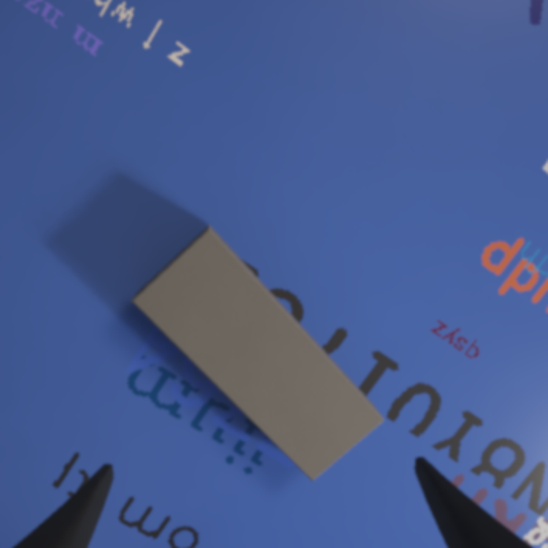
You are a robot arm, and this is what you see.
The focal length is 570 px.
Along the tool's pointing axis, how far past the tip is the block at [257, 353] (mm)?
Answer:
Around 60 millimetres
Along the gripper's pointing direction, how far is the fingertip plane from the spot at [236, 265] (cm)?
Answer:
Around 6.2 centimetres
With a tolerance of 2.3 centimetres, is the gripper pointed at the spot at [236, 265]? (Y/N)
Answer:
N
